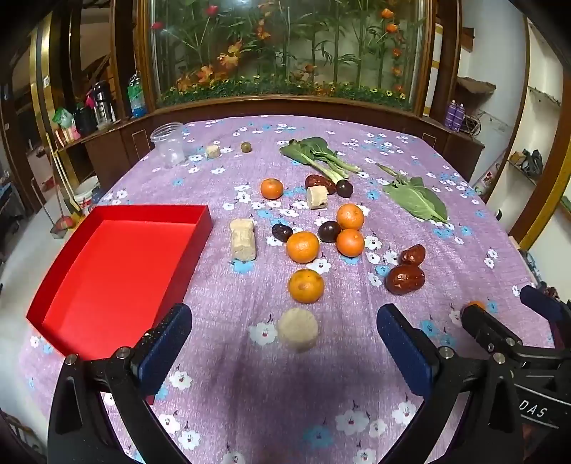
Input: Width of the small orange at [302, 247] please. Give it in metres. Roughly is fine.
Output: 0.04 metres.
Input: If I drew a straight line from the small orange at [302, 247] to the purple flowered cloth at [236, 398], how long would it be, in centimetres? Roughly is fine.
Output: 16 centimetres.
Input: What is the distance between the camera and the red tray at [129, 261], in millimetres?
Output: 235 millimetres.
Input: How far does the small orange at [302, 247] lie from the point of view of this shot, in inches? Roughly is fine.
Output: 9 inches.
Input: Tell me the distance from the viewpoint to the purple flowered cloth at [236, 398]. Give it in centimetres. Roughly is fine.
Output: 14 centimetres.
